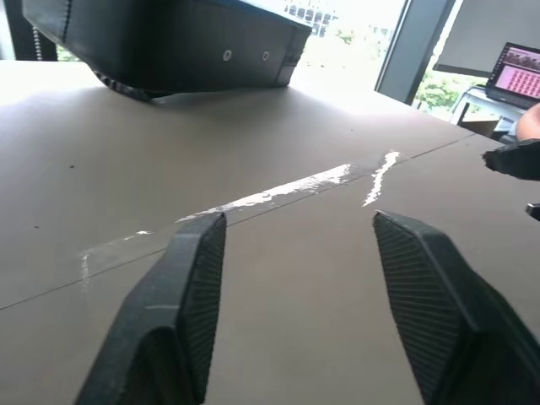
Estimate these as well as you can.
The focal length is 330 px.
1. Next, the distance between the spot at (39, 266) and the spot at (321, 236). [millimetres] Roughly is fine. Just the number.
168
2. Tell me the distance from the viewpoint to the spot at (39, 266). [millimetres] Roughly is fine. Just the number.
164
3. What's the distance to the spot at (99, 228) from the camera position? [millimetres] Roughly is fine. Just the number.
197
